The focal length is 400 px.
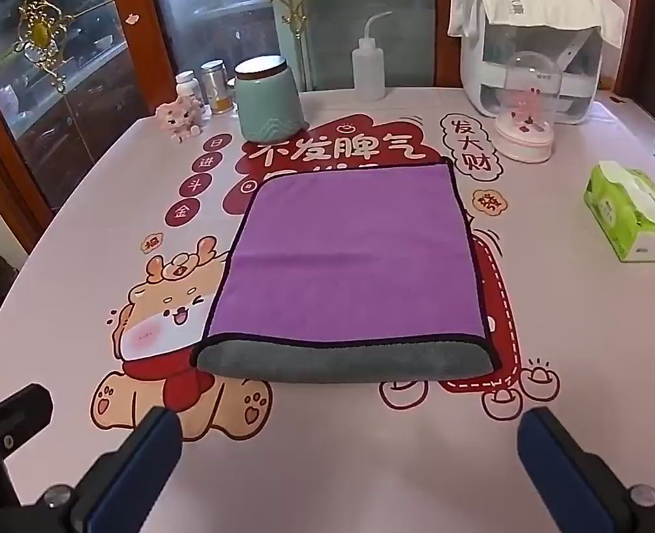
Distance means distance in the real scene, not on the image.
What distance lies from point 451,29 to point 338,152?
15.22 inches

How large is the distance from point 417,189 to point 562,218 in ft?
0.683

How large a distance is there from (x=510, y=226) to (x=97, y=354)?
53.5 cm

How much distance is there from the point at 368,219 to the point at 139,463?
0.441 metres

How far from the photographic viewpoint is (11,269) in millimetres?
1310

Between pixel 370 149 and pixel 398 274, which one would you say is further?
pixel 370 149

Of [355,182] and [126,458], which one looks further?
[355,182]

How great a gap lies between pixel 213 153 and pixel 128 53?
47.3 cm

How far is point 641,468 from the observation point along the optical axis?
0.812 ft

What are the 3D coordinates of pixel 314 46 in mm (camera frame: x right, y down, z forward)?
(-33, -486, 789)

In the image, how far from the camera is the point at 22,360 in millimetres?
416

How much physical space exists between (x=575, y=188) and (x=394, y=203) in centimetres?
29.1

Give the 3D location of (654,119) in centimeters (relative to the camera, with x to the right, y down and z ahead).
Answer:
(262.9, -127.2, 228.3)

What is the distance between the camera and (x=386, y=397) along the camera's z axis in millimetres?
343

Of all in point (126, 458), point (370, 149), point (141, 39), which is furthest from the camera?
point (141, 39)

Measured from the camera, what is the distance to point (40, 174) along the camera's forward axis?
109.2 cm

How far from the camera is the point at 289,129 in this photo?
25.89 inches

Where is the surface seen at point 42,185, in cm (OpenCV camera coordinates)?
(-100.2, -29.9, 112.3)

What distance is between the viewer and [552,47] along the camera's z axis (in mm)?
542

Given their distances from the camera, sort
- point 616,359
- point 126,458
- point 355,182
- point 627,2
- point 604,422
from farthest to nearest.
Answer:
1. point 627,2
2. point 355,182
3. point 616,359
4. point 604,422
5. point 126,458

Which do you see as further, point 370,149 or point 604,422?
point 370,149

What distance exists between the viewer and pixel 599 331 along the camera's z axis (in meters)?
0.353

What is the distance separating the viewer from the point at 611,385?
1.017 ft
